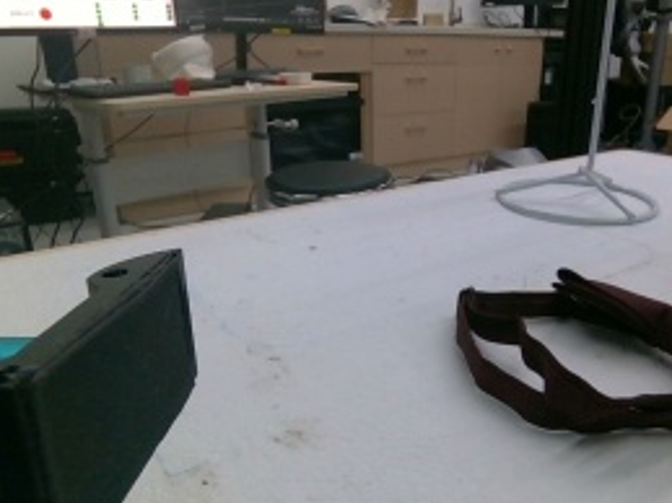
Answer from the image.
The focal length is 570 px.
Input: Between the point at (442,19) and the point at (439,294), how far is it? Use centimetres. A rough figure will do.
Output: 326 centimetres
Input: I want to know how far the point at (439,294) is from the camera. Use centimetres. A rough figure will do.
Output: 32 centimetres
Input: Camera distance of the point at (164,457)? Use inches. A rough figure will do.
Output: 8 inches
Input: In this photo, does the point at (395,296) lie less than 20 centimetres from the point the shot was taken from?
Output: no
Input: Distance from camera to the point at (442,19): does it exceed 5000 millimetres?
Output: no
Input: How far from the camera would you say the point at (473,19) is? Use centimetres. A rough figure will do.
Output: 342 centimetres
